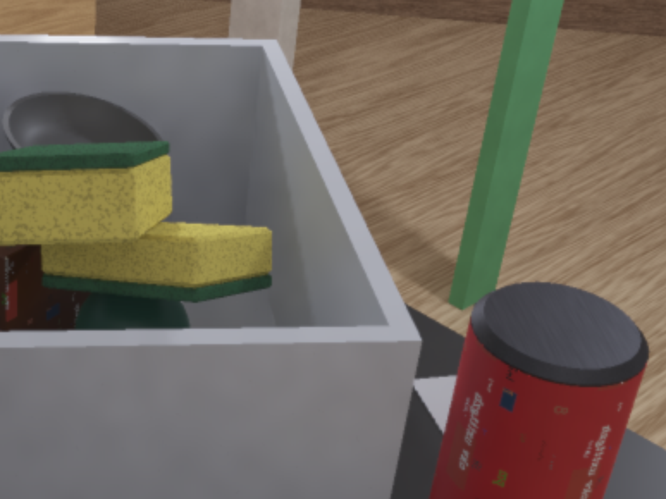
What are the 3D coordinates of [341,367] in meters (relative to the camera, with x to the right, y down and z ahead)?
(0.003, 0.043, 0.443)

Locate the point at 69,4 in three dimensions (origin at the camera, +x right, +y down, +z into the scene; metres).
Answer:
(-0.414, -0.387, 1.856)

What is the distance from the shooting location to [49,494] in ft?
1.459

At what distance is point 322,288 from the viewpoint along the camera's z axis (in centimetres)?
54.9

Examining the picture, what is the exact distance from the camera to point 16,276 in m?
0.558

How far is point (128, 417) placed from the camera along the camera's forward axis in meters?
0.434

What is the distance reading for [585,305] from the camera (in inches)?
18.76

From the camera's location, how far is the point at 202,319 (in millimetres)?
645

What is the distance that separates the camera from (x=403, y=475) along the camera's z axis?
1.841ft

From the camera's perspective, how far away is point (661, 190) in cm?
260.4

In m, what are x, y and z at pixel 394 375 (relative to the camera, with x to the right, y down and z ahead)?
(0.023, 0.047, 0.450)

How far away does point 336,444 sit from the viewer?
46.2 cm
